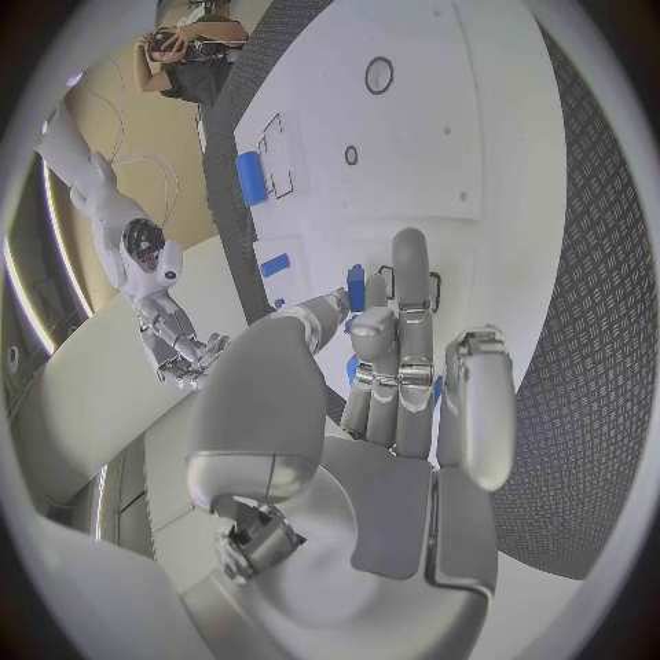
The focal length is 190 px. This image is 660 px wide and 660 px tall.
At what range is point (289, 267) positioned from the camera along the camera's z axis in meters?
0.236

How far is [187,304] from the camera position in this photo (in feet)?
3.898

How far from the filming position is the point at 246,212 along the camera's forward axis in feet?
1.016

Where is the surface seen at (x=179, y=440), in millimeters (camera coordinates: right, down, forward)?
(-1082, 601, 966)

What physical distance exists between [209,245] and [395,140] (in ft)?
5.258

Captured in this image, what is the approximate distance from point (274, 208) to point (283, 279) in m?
0.083

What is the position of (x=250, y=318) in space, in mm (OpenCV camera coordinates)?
(-275, -41, 587)

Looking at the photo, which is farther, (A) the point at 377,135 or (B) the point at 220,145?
(B) the point at 220,145

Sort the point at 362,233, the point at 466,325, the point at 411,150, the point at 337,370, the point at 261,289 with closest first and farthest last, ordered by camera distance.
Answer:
the point at 411,150, the point at 466,325, the point at 362,233, the point at 337,370, the point at 261,289

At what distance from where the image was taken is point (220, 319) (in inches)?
56.00

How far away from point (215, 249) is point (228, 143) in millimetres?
1271

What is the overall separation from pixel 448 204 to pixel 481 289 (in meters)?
0.046

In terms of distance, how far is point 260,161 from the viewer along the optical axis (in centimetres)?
19.9

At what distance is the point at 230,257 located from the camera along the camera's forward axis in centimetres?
51.3

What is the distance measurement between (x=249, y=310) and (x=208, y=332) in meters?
1.113

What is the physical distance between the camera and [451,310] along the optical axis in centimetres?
11.2

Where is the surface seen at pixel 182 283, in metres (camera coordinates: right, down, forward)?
(-1.145, -0.302, 1.125)

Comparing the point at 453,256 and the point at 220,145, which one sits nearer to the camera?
the point at 453,256

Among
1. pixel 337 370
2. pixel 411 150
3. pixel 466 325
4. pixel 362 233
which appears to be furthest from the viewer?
pixel 337 370

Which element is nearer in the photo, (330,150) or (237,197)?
(330,150)

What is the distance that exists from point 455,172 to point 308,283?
0.187 meters

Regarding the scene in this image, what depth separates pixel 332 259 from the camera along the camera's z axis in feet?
0.605

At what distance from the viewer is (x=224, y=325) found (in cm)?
145.9
